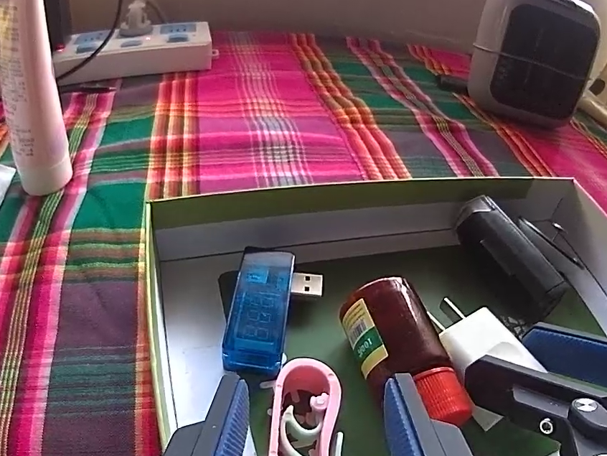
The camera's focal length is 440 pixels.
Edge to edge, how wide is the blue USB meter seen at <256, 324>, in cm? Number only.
2.1

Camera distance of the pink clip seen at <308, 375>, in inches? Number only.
5.8

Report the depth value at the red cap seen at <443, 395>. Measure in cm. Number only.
13.3

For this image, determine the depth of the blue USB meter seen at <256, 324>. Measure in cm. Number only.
15.9

